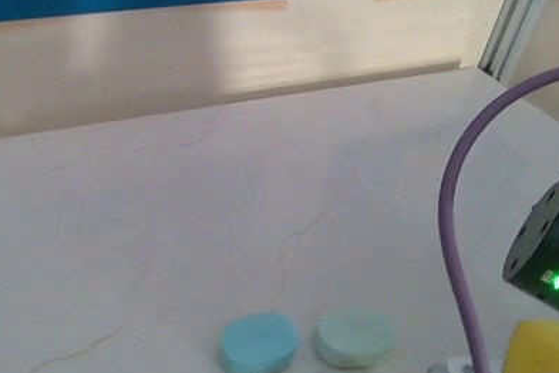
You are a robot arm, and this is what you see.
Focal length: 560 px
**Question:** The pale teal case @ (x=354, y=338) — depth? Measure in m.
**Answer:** It's 0.420 m away.

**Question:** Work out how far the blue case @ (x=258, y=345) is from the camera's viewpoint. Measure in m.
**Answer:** The camera is 0.405 m from the blue case @ (x=258, y=345).

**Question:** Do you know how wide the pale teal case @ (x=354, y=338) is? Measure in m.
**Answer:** 0.061 m wide.

